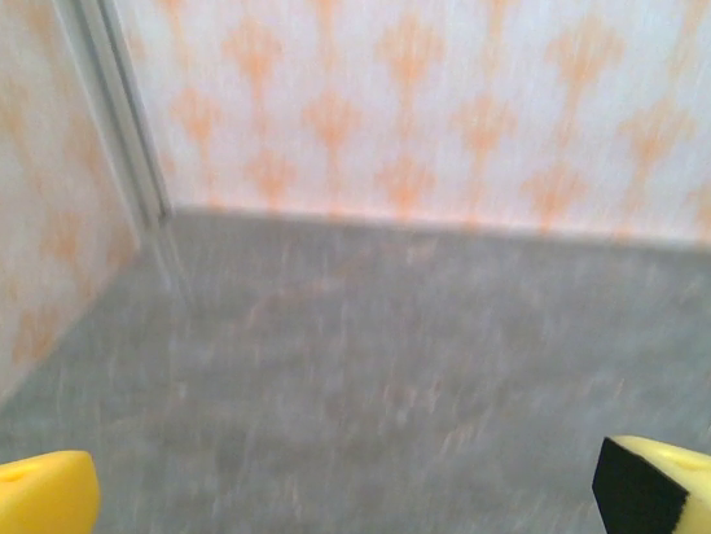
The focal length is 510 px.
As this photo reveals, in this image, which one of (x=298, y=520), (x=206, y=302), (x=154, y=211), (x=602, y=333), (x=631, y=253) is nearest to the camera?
(x=298, y=520)

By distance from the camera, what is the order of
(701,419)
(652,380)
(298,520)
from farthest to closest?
(652,380) > (701,419) > (298,520)

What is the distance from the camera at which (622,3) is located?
15.51 inches

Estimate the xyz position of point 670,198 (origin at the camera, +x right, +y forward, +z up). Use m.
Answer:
(0.286, 0.471, 0.062)

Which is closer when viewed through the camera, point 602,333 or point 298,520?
point 298,520

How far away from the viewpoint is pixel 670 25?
396 millimetres

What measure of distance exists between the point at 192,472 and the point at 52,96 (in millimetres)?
354

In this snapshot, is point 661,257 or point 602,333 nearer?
point 602,333

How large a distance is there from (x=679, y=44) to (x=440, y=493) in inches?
14.93

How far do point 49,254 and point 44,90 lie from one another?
0.475ft

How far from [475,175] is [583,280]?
139mm

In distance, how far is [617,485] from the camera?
0.292 feet

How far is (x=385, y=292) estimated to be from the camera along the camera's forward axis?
433 mm

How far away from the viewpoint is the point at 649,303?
410mm

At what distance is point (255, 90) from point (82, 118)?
0.555 ft

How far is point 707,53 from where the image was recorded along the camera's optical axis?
1.321 feet

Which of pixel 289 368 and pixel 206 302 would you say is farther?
pixel 206 302

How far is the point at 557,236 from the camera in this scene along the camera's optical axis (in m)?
0.492

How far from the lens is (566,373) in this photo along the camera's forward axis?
35.5 cm

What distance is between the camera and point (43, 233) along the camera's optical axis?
1.467 ft

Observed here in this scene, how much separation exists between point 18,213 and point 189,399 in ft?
0.754

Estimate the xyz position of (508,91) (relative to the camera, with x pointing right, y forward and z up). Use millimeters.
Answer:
(132, 446, 152)

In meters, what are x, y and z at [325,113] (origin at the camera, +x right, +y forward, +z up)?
(-0.029, 0.489, 0.147)
